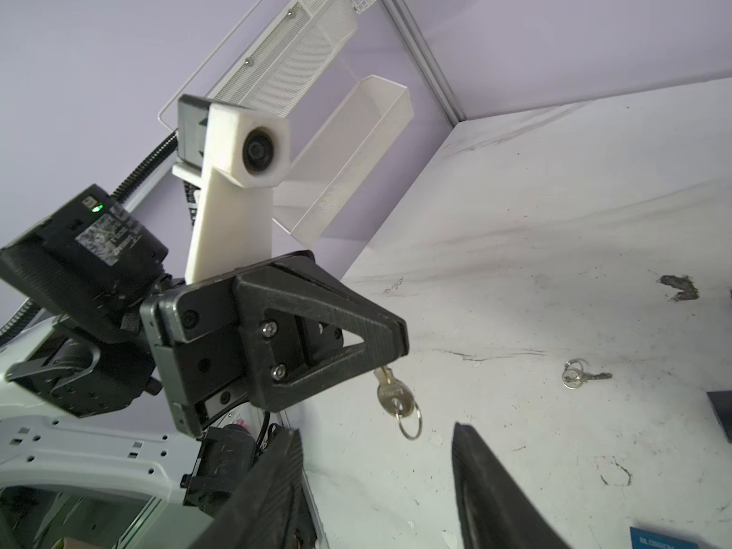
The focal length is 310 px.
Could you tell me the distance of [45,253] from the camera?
162mm

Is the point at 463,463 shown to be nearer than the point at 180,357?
Yes

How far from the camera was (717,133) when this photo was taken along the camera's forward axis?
32.6 centimetres

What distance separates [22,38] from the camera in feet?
1.44

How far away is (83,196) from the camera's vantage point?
17.1 centimetres

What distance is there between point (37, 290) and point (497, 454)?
0.37m

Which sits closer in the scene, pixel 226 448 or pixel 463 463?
pixel 463 463

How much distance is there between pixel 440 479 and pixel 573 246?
0.972 ft

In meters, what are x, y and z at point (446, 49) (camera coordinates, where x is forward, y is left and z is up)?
(0.646, -0.174, 0.455)

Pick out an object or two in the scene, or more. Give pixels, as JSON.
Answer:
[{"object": "small silver metal key", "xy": [390, 392]}]

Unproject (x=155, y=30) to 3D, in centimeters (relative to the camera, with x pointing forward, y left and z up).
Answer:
(49.2, 33.7, 36.8)

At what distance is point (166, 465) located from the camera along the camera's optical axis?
1.213 ft

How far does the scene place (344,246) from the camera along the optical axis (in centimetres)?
73.9

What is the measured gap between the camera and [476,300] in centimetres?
42.4

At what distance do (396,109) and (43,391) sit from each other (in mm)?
551

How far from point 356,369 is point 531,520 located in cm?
8.3

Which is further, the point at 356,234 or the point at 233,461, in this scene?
the point at 356,234

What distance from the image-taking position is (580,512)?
0.25 meters
